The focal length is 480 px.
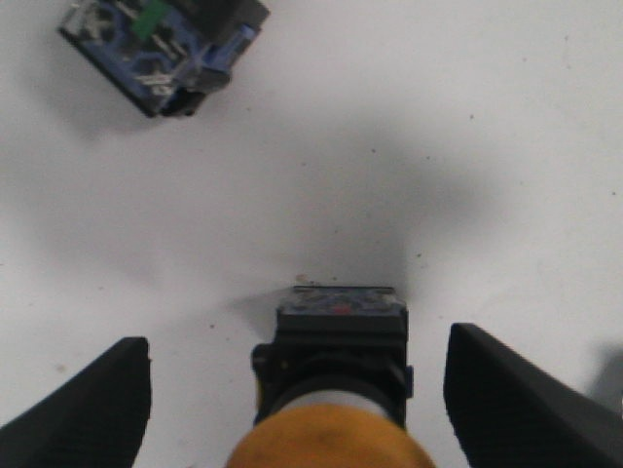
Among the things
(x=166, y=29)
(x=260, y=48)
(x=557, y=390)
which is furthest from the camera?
(x=260, y=48)

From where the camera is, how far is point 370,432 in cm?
7.8

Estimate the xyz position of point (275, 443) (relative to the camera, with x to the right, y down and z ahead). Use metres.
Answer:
(-0.006, 0.038, 0.079)

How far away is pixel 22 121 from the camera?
14.9 cm

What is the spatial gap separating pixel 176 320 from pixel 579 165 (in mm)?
133

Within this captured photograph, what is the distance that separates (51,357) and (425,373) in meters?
0.125

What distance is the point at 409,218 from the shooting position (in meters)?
0.146

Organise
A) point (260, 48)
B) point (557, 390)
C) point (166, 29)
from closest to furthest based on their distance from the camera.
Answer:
point (557, 390)
point (166, 29)
point (260, 48)

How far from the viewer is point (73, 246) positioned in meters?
0.155

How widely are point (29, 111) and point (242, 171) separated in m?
0.068

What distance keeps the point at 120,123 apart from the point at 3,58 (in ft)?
0.132

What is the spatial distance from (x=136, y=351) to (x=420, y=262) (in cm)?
8.6

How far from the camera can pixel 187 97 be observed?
13.1 cm

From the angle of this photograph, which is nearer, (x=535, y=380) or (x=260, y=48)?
(x=535, y=380)

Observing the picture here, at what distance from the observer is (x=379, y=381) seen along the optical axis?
0.345ft

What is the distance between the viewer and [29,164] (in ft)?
0.497

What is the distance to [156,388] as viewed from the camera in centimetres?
16.3

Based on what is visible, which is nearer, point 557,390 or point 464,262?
point 557,390

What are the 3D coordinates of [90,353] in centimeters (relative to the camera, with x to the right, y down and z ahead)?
(-7.5, 4.7, 16.2)

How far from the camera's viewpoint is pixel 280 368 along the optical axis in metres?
0.113

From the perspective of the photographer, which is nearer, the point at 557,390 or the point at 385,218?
the point at 557,390

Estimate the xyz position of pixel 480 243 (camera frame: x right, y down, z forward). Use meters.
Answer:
(0.051, 0.009, 0.146)

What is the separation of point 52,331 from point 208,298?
0.055 meters
